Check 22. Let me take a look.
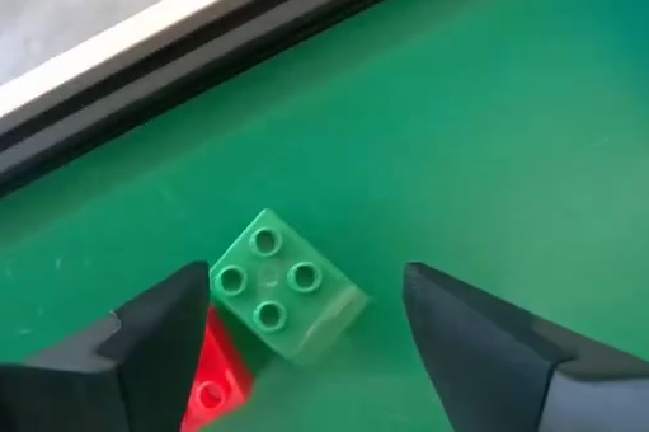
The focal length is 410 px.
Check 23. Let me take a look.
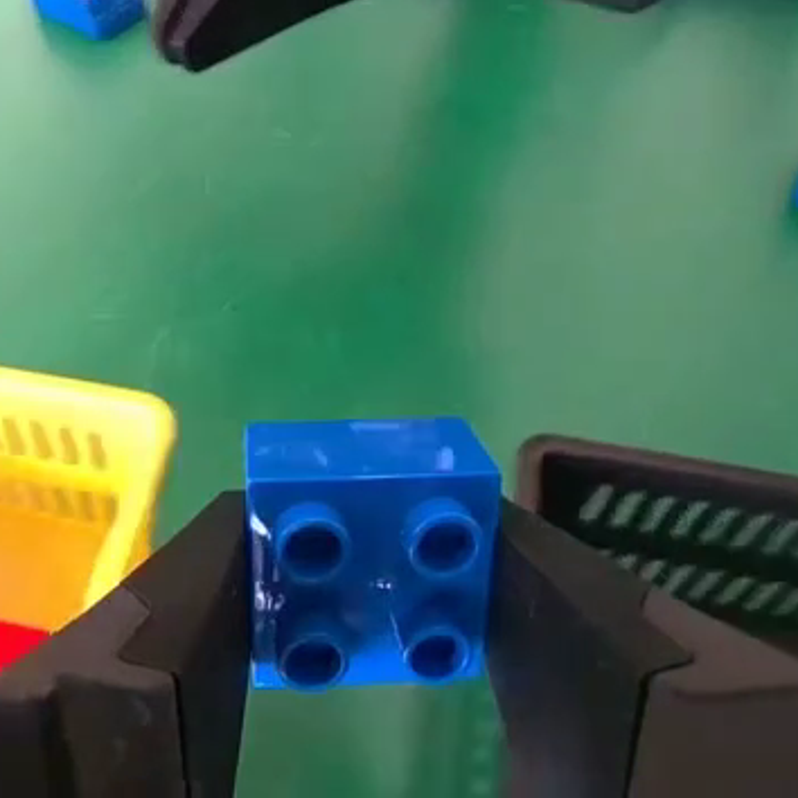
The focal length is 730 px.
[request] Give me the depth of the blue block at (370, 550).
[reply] Roughly 8.8 centimetres.
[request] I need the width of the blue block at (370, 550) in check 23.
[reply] Roughly 3.0 centimetres.
